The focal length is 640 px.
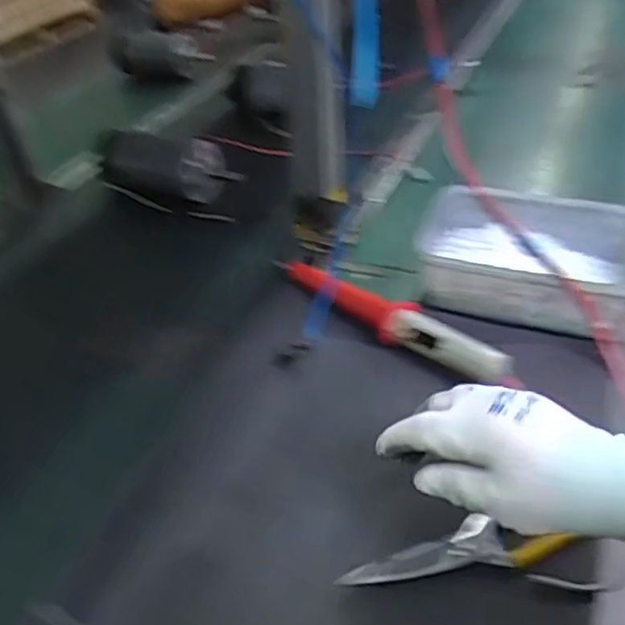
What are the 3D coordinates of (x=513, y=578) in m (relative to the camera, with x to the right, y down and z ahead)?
(0.132, 0.174, 0.418)

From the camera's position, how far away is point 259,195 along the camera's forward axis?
850mm

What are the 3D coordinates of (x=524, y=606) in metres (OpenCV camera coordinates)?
(0.135, 0.187, 0.407)

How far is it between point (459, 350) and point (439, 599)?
0.207 meters

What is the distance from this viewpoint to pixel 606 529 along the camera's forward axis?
33.1 centimetres

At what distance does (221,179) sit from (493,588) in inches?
24.76

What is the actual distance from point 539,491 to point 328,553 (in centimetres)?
16.4

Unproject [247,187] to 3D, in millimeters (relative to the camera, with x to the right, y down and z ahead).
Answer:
(-88, -169, 863)

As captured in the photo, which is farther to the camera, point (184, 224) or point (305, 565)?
point (184, 224)

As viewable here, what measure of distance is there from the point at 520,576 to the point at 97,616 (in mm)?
283

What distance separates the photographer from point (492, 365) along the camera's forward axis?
1.753ft

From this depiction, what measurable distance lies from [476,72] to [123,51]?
2.504 ft

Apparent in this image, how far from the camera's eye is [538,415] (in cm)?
35.6

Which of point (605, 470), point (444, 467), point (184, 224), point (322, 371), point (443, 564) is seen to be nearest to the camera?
point (605, 470)

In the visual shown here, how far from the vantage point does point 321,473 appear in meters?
0.500

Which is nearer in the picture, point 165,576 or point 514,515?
point 514,515

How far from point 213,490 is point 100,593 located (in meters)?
0.105

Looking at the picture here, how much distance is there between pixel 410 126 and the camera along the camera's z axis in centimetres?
114.4

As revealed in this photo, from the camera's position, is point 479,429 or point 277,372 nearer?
point 479,429

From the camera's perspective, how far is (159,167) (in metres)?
0.872

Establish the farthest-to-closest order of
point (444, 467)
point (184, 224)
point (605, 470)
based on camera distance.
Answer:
point (184, 224) > point (444, 467) > point (605, 470)

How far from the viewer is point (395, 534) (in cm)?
44.3

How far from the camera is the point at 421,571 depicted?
421mm
